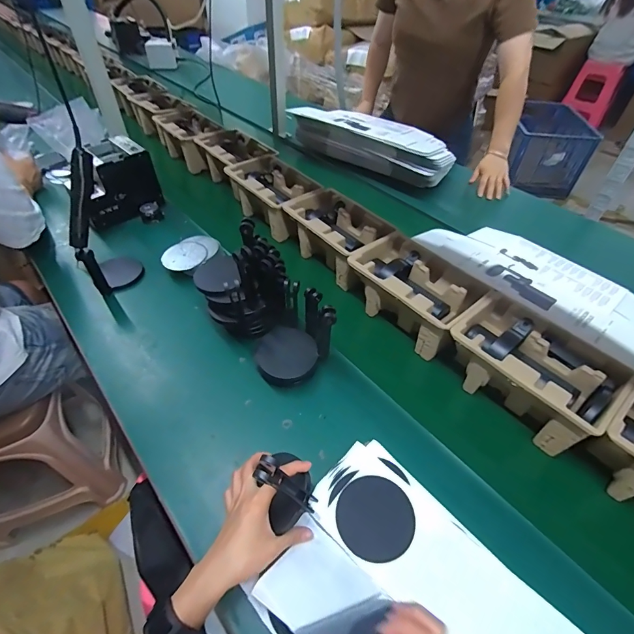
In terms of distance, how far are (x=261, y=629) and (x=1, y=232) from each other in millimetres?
826

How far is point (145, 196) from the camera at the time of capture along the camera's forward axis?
927 millimetres

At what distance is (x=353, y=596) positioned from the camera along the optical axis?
396mm

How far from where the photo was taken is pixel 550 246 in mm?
1151

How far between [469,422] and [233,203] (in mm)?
827

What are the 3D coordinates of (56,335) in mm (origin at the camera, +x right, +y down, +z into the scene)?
(-635, 45, 895)

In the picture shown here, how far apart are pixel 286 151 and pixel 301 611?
4.362 ft

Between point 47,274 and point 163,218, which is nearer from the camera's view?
point 47,274

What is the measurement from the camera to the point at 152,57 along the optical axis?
195.4 cm

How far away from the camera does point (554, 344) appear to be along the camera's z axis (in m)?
0.58

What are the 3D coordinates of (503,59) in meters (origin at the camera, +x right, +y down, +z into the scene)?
(0.529, -0.728, 1.039)

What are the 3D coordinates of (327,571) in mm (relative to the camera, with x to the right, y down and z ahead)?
(11, 285, 411)

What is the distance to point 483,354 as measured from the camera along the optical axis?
0.54 m

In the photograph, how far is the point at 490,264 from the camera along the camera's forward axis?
70.1cm

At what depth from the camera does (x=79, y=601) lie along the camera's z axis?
0.86 meters

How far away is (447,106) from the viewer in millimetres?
1244

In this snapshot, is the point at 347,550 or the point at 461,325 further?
the point at 461,325

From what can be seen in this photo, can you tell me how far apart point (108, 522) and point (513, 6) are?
1.89 m

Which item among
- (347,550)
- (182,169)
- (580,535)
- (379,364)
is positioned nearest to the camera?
(347,550)

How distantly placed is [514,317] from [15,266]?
60.20 inches

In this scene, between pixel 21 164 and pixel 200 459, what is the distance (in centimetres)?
93.3

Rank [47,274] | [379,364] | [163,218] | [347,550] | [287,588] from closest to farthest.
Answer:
1. [287,588]
2. [347,550]
3. [379,364]
4. [47,274]
5. [163,218]

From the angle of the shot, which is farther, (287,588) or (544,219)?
(544,219)
